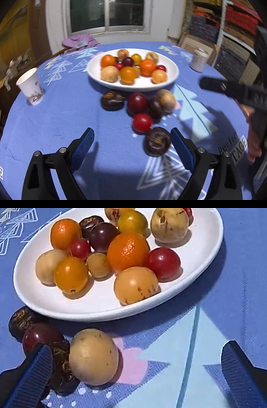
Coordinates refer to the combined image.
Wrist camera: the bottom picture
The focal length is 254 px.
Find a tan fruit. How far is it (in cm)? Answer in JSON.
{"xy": [94, 357], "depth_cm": 17.6}
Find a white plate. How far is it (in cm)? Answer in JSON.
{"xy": [202, 211], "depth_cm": 30.7}
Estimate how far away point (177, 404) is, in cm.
16.7
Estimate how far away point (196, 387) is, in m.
0.17
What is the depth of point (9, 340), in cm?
25.2
